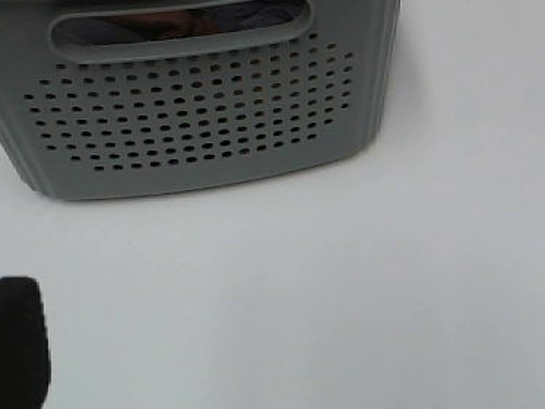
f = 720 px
- the grey perforated plastic basket near (199,111) distance from viewpoint: 38.9 centimeters
- the desk near (484,243) camera distance: 42.0 centimeters
- the spot at pixel (405,303) distance from lens: 40.0 centimeters
- foreground pick, the spot at pixel (24,234) vs the spot at pixel (434,367): the spot at pixel (434,367)
- the spot at pixel (197,303) camera distance: 40.8 centimeters
- camera depth of the spot at pixel (197,167): 42.6 centimeters
- d(the grey perforated plastic basket near (199,111), the spot at pixel (197,167)): 4.7 centimeters
